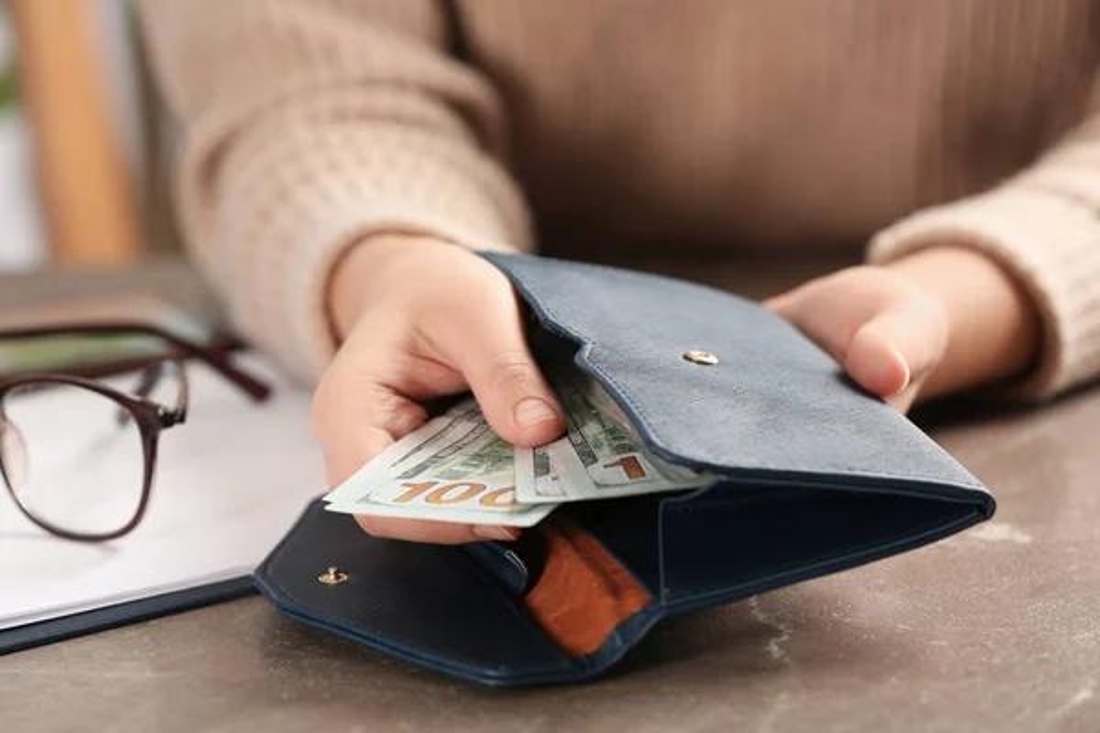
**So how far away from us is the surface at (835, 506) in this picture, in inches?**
19.2 in

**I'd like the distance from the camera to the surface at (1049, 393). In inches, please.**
28.9 in

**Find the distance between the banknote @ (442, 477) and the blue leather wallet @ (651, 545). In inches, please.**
2.6 in

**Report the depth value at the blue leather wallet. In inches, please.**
19.4 in

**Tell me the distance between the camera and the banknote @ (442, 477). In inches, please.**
20.1 in

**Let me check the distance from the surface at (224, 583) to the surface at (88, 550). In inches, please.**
2.6 in

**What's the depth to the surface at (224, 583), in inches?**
22.0 in

